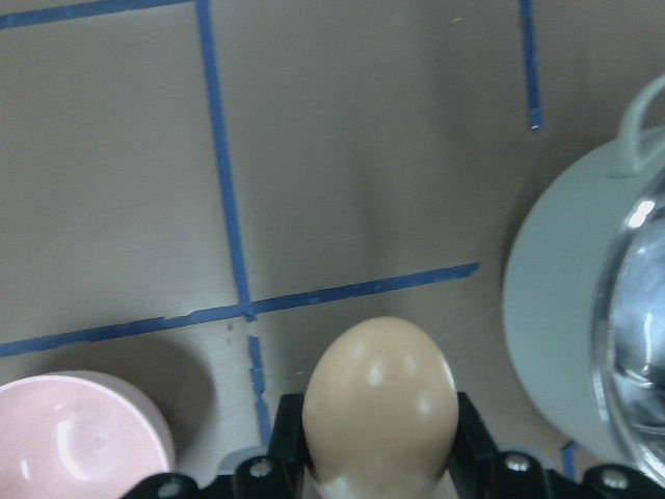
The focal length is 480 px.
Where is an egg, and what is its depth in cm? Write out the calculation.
Pixel: (379, 410)
Endpoints: (303, 408), (457, 408)
Span in the image = 457 - 303 = 154 px
True span ≈ 4.4 cm
Depth = focal length * true span / span in the image = 480 * 4.4 / 154 = 13.7 cm
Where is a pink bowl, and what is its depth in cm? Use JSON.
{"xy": [84, 436], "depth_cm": 33.5}
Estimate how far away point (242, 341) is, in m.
0.359
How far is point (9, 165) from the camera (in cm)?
34.2
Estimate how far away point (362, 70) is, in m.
0.348
